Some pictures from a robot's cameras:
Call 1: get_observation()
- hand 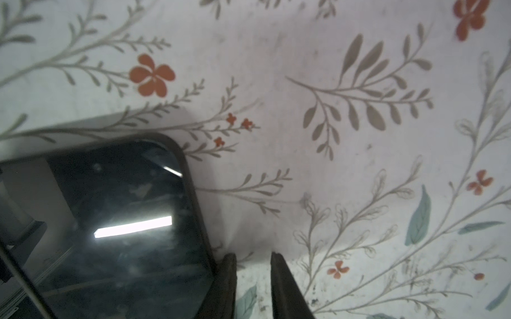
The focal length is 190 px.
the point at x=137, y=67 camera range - 67 mm
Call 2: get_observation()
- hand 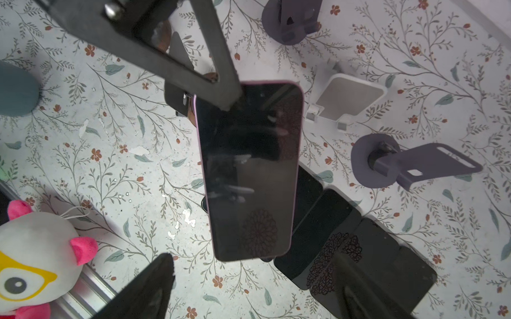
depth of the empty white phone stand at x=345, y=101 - 244 mm
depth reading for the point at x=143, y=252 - 306 mm
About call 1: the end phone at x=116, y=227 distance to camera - 73 mm
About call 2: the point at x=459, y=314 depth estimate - 307 mm
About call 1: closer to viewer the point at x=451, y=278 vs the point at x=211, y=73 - The point at x=211, y=73
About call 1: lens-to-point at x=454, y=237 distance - 112 mm
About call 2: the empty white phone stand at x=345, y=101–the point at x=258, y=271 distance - 272 mm
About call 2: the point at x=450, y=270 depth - 308 mm
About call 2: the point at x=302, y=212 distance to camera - 299 mm
